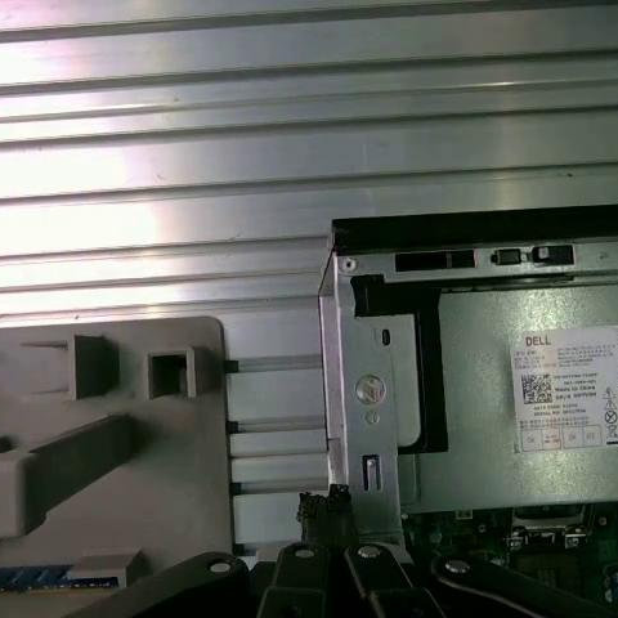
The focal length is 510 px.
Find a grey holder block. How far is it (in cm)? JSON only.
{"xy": [89, 354], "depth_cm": 31.1}
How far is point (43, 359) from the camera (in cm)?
33.4
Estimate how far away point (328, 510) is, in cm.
14.8
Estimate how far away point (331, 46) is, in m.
0.351
